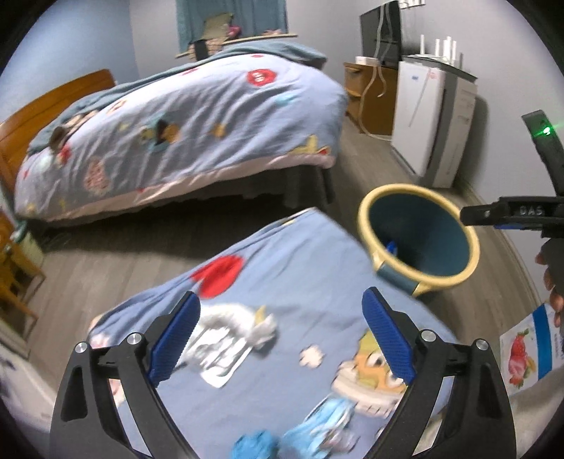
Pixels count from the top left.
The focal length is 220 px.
Less than 90 mm from the camera: is that where pixel (x=385, y=390) is?
A) No
B) Yes
A
which of pixel (x=299, y=290) and pixel (x=371, y=398) does the camera see from farther away
A) pixel (x=371, y=398)
B) pixel (x=299, y=290)
B
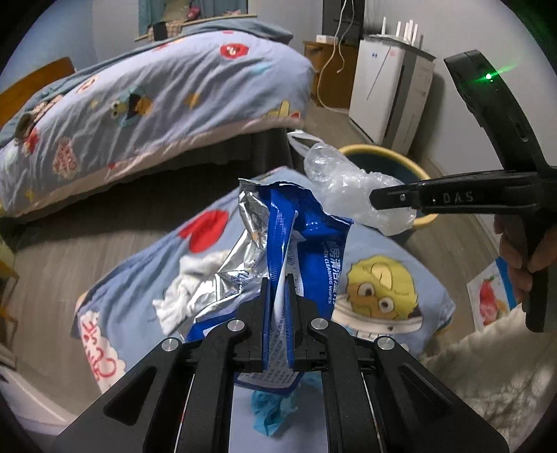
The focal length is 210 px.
Less than 80 mm from the camera: is that where pixel (x=304, y=245) is?
A) Yes
B) No
B
which of pixel (x=253, y=57) and pixel (x=358, y=317) does the camera see from farther away
A) pixel (x=358, y=317)
B) pixel (x=253, y=57)
B
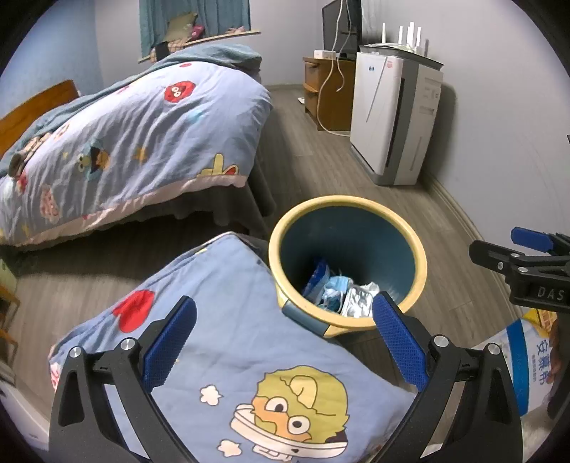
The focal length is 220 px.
Less than 1800 mm from the camera: is that where pixel (x=375, y=171) is?
A) No
B) Yes
B
which of pixel (x=381, y=124) and pixel (x=362, y=416) does the camera see from farther away
A) pixel (x=362, y=416)
B) pixel (x=381, y=124)
B
